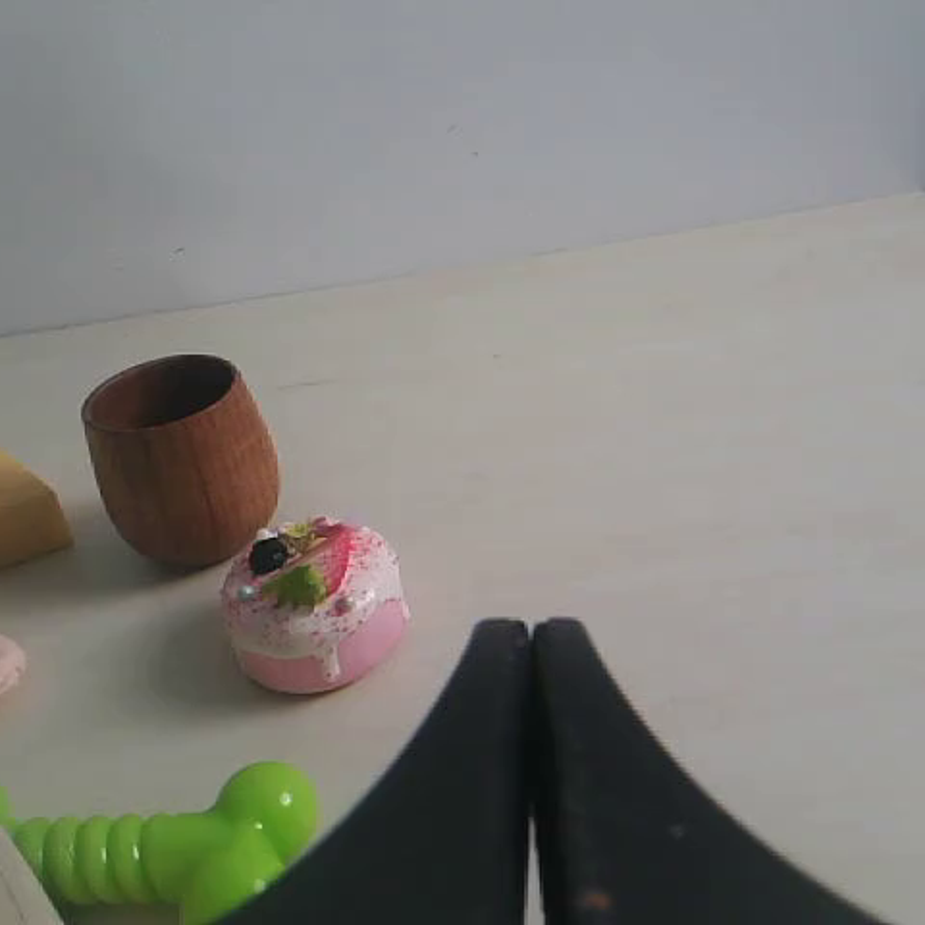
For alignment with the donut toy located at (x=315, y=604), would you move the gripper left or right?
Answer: left
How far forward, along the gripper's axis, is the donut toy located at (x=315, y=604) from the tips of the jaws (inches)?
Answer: 7.7
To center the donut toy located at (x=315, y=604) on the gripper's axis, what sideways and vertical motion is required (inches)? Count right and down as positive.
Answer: [-2.9, 4.1]
